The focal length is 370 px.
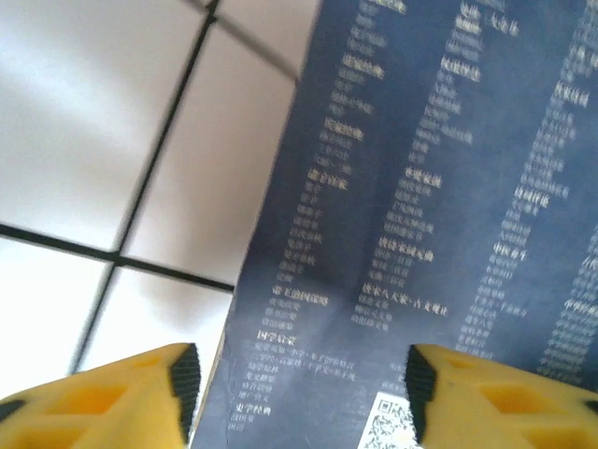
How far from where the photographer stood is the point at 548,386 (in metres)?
0.069

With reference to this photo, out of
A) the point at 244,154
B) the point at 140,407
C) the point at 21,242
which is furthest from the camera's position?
the point at 244,154

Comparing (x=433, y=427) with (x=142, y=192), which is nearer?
(x=433, y=427)

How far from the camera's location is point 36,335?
0.120m

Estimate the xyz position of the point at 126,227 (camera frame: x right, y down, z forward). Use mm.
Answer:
(-62, 0, 134)

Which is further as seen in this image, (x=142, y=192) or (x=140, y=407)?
(x=142, y=192)

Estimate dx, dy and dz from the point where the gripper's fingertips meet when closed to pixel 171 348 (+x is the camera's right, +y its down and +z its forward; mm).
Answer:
(-31, -6, -8)

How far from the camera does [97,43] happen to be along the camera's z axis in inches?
4.79

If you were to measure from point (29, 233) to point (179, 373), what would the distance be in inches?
2.96

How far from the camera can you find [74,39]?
118 mm

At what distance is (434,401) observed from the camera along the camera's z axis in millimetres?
78

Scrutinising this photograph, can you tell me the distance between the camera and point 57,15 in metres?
0.115

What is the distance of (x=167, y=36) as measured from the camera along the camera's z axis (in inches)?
5.31

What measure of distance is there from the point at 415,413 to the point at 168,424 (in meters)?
0.057

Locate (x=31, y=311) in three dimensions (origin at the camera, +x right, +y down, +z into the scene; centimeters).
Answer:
(-8.6, 2.8, 11.9)

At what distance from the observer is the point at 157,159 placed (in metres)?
0.137

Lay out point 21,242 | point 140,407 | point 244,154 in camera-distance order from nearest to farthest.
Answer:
point 140,407 < point 21,242 < point 244,154

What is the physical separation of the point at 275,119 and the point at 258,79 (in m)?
0.018

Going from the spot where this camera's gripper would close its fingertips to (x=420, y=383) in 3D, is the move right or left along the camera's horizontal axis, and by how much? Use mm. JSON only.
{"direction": "right", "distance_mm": 27}

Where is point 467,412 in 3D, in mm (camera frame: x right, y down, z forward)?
(30, 32, 64)

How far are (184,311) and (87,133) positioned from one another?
0.075 meters

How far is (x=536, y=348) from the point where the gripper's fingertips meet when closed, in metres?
0.076

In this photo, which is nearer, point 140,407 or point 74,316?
point 140,407

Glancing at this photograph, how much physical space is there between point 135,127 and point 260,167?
5.4cm

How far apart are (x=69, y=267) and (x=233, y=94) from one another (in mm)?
90

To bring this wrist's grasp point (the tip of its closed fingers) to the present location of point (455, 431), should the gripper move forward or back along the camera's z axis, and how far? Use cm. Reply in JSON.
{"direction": "back", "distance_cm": 2.5}

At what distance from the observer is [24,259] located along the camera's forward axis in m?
0.116
